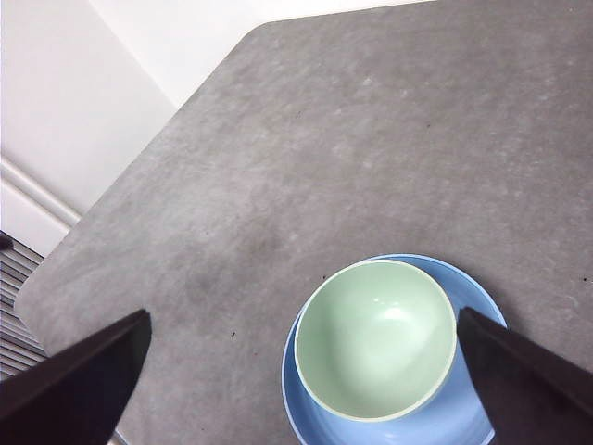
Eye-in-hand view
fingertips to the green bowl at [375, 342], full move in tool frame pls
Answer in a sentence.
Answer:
In the end effector's frame, the offset from the fingertips to the green bowl at [375, 342] is 6.6 cm to the right, 17.2 cm down and 21.5 cm forward.
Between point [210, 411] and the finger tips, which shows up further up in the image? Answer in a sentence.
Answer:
In the image, the finger tips appear further up.
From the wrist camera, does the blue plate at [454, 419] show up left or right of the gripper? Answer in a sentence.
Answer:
For alignment with the blue plate at [454, 419], the direction of travel is right.
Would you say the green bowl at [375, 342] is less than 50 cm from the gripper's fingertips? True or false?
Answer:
true
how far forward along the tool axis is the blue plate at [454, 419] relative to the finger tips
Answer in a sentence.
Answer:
Looking down the gripper's axis, the fingertips are behind the blue plate at [454, 419] by 14.4 cm.
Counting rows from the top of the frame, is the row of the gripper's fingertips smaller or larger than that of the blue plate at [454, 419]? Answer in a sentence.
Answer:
The row number is smaller for the gripper's fingertips.
